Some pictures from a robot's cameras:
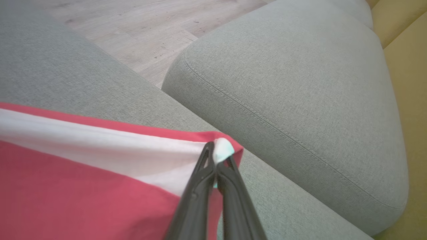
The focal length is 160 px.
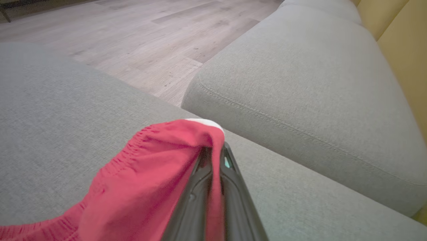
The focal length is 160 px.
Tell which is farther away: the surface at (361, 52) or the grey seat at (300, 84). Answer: the surface at (361, 52)
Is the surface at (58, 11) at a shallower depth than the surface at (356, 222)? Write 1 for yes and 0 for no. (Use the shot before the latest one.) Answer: 0
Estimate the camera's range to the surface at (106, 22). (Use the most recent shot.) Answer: approximately 1.265 m
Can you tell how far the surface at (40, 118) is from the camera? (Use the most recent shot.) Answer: approximately 0.195 m
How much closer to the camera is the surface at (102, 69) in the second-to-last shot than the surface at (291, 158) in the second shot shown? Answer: 0.109 m
